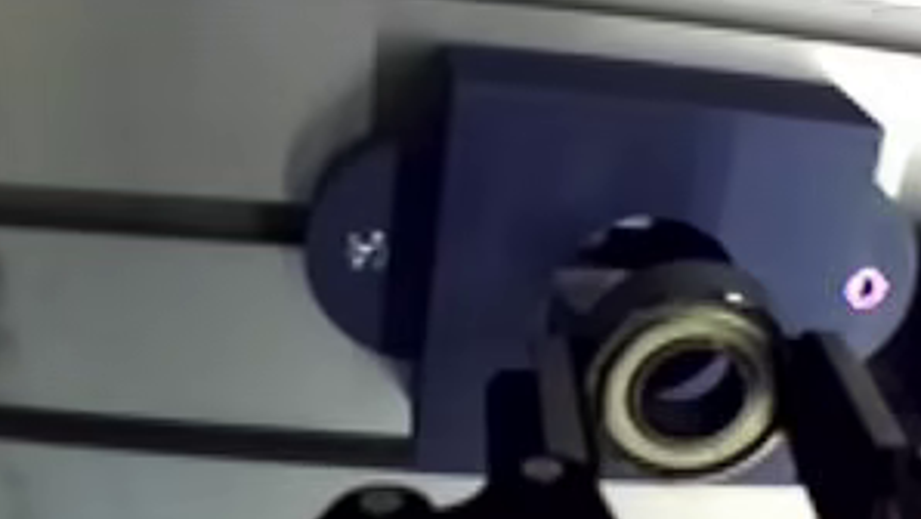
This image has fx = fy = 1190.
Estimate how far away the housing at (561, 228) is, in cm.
21.4
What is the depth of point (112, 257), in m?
0.222
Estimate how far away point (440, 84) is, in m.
0.208
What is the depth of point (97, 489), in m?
0.245
